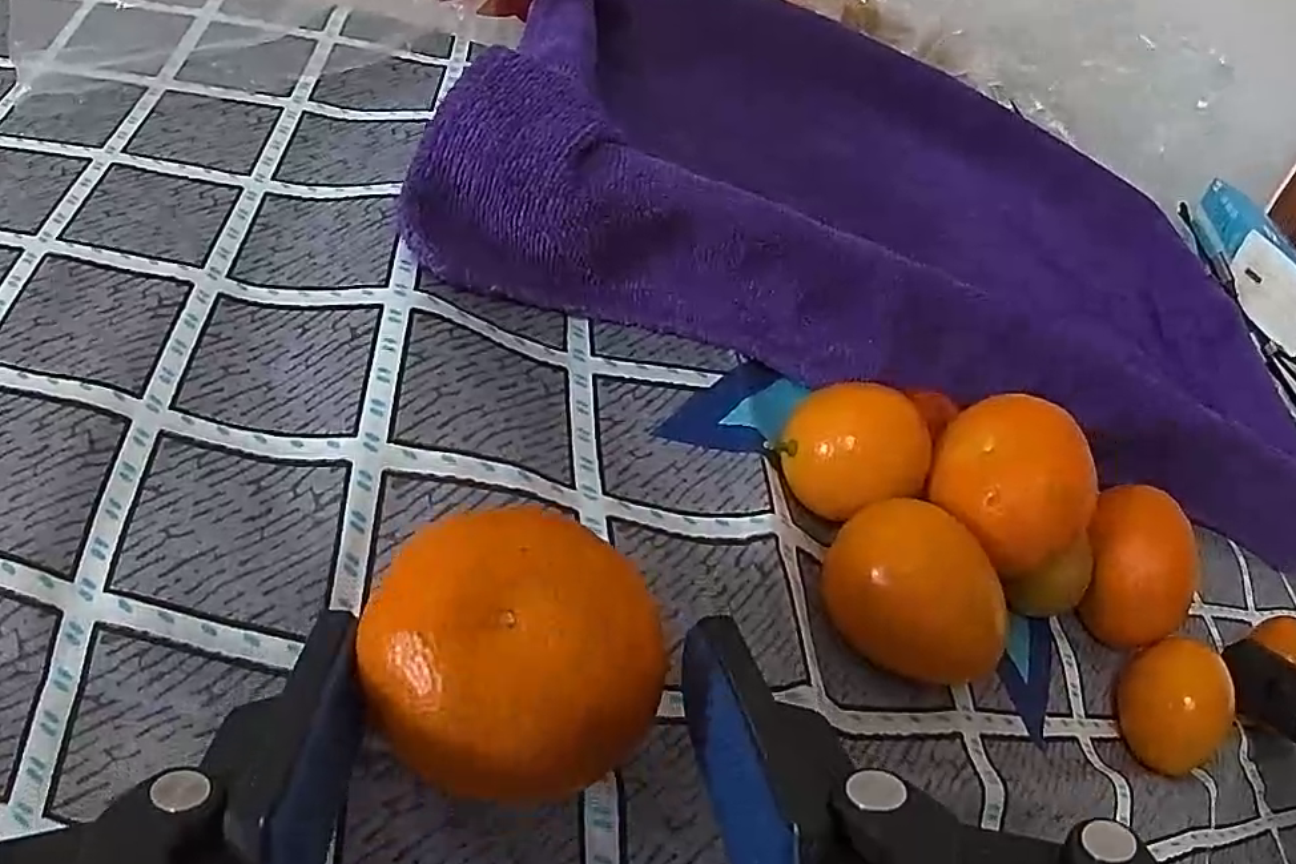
the orange located at (507, 634) width across	41 mm.
farther from lens, the orange located at (507, 634) or the purple towel	The purple towel.
real distance the orange located at (507, 634) to the purple towel located at (655, 184)	107 mm.
